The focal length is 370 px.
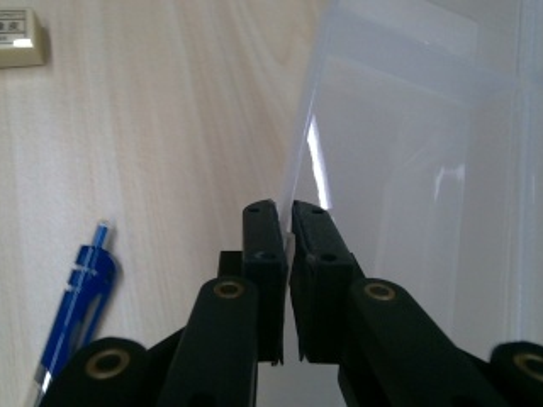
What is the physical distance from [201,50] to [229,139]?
51 mm

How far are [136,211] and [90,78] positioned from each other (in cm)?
6.8

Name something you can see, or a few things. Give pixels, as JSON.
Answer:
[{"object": "clear box", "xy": [428, 170]}]

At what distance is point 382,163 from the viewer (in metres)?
0.124

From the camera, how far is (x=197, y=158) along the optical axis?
0.166 metres

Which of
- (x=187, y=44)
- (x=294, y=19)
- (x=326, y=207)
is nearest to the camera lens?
(x=326, y=207)

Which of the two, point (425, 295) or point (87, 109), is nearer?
point (425, 295)

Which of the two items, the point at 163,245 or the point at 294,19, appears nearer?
the point at 163,245

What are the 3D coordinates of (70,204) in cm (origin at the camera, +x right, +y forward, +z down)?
(-8.4, 14.7, 0.0)

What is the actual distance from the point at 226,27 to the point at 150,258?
12.4 cm

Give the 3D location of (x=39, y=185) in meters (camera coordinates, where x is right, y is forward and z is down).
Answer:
(-0.096, 0.146, -0.007)

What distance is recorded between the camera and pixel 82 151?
6.06 inches

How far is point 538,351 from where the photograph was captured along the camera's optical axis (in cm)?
4.6

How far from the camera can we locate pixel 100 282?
5.26 inches

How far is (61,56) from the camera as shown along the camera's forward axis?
16.4 centimetres

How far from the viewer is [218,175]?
0.166 meters

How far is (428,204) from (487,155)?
0.032 m

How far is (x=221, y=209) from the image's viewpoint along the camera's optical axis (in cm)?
16.2
